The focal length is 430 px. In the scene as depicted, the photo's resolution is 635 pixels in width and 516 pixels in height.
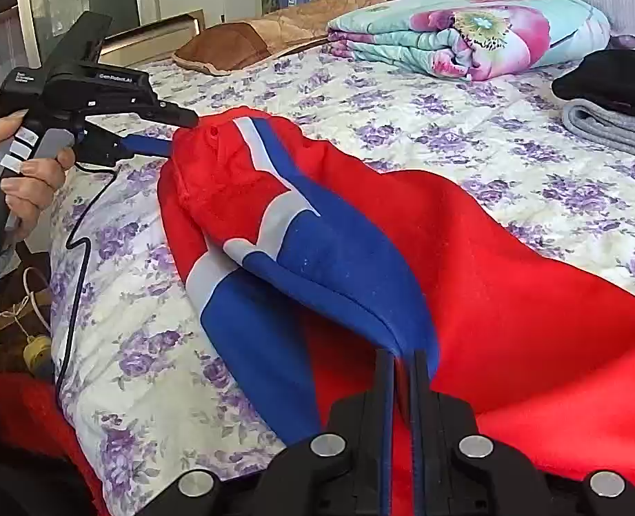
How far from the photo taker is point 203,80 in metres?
0.802

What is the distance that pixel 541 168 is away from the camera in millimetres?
350

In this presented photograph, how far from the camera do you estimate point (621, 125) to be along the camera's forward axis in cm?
36.4

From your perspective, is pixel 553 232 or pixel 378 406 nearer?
pixel 378 406

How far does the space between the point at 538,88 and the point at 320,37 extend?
1.728 ft

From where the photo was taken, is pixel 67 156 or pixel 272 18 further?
pixel 272 18

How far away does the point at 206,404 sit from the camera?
0.194 metres

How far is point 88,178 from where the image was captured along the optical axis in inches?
17.65

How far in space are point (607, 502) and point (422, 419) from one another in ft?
0.142

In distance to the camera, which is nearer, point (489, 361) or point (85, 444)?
point (489, 361)

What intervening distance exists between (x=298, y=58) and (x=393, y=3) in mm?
246

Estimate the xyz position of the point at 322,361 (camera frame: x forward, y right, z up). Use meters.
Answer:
(0.192, 0.001, -0.047)

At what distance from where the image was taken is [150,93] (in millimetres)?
303

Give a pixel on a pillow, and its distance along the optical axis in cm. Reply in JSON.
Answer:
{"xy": [254, 37], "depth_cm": 82.2}

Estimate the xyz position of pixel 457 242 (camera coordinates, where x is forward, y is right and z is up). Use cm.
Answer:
(23.1, 7.9, 0.9)

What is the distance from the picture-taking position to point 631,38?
0.597m

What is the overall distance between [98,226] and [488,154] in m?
0.377

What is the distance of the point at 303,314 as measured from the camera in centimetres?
21.9
